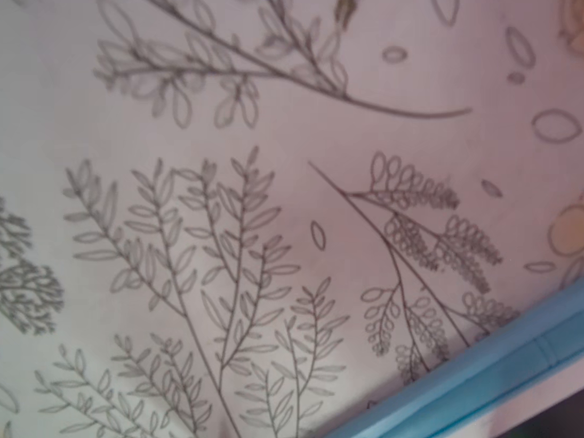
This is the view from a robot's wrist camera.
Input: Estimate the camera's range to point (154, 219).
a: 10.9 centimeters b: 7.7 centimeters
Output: b
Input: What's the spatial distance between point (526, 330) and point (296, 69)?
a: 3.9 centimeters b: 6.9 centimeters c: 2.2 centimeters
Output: b
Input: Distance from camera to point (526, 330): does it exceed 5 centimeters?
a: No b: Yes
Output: b
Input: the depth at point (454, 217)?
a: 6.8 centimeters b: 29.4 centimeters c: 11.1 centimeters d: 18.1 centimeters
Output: a
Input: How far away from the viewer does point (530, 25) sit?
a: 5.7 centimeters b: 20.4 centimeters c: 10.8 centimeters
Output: a
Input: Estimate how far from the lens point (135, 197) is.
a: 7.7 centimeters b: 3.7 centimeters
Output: a
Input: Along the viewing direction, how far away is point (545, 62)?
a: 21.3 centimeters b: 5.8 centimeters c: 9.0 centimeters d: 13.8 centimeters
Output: b
